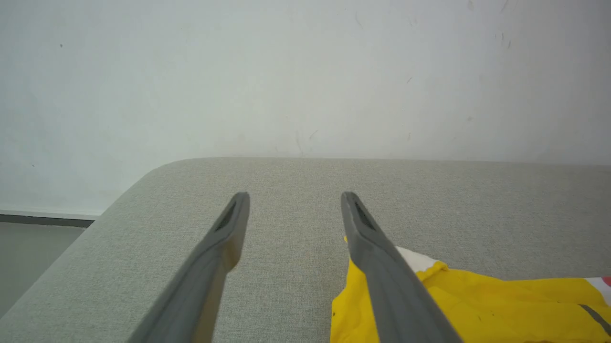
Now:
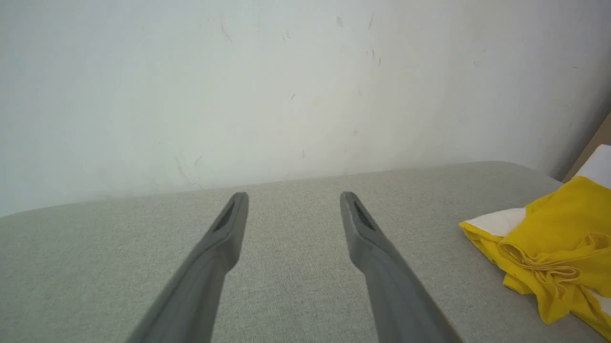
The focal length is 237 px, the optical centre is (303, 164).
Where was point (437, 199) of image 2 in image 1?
[562, 195]
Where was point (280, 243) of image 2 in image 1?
[398, 205]
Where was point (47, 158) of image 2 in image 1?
[205, 120]
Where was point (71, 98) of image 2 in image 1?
[230, 75]
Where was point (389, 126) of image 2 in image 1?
[508, 117]
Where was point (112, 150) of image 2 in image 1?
[251, 119]
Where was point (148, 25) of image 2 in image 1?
[295, 16]
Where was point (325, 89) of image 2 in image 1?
[443, 75]
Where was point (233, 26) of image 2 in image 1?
[364, 14]
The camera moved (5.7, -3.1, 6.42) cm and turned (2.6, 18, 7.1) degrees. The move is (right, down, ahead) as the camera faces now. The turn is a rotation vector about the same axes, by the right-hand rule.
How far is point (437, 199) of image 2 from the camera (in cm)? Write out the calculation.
Same point in image 1: (562, 195)
Lens distortion: too large to triangulate
Depth ~ 35.1 cm
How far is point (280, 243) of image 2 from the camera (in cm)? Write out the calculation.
Same point in image 1: (398, 205)
Lens distortion: small
Without the rotation = (398, 205) rotated by (-2.6, -18, -7.1) degrees = (324, 206)
Parallax in x = 324 - 280 = 44 px
Pixels from centre = 324 - 303 = 21 px
Depth = (focal length * move right - pixels from centre * move ahead) / parallax = (237 * 5.7 - 21 * 6.42) / 44 = (1350.9 - 134.82) / 44 = 1216.08 / 44 = 27.6 cm
